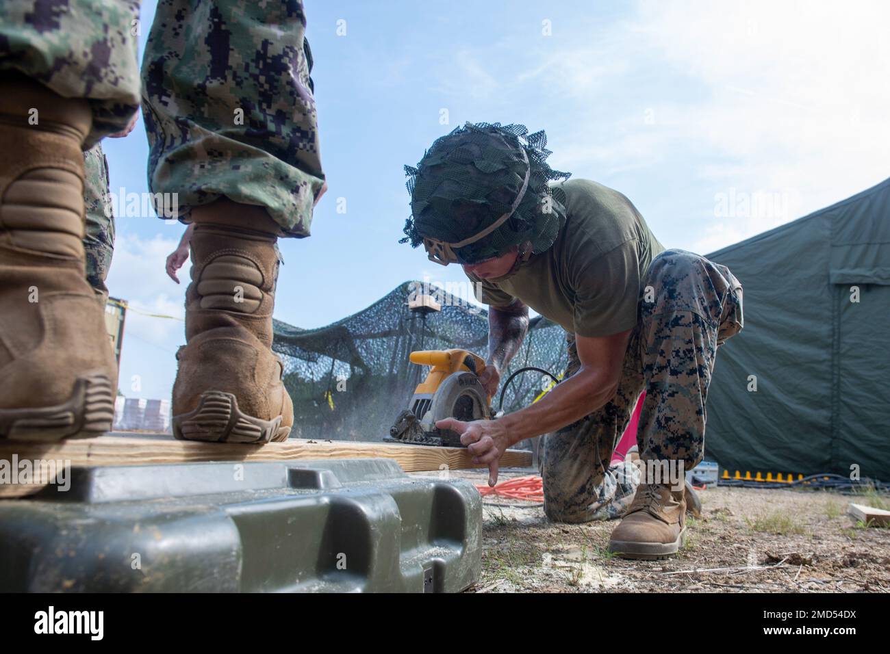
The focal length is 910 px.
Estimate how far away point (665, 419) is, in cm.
145.6
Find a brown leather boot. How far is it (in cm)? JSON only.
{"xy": [231, 331], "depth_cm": 101.8}
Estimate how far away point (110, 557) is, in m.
0.77
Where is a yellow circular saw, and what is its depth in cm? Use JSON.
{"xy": [442, 399], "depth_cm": 184.0}
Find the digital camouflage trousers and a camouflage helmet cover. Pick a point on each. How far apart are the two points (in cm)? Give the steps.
Digital camouflage trousers: at (667, 381), depth ≈ 147.5 cm
Camouflage helmet cover: at (483, 194), depth ≈ 146.1 cm
Offset across the image ≈ 42.6 cm
Depth offset = 147.5 - 146.1 = 1.4 cm
Total distance = sqrt(offset across the image^2 + depth offset^2) = sqrt(42.6^2 + 1.4^2) = 42.6 cm
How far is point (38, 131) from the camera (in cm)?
87.1
